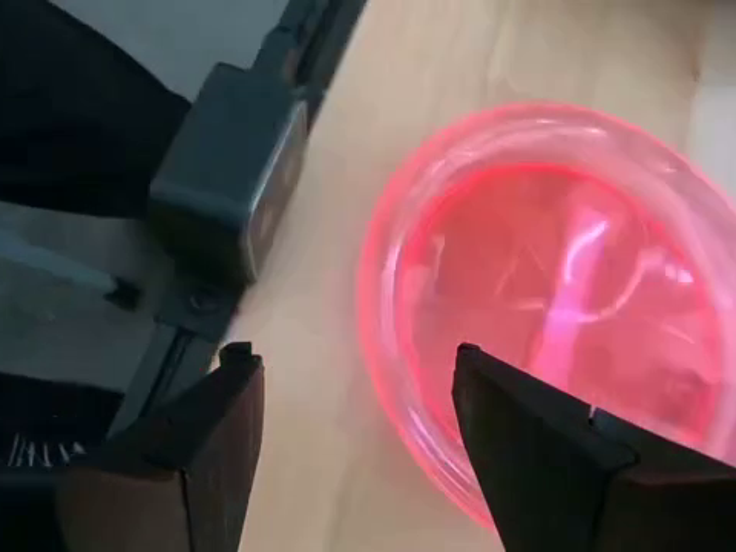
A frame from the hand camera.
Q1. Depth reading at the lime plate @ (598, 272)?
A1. I don't see a lime plate.

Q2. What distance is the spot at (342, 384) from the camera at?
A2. The camera is 159 mm from the spot at (342, 384).

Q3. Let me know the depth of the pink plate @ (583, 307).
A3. About 187 mm from the camera.

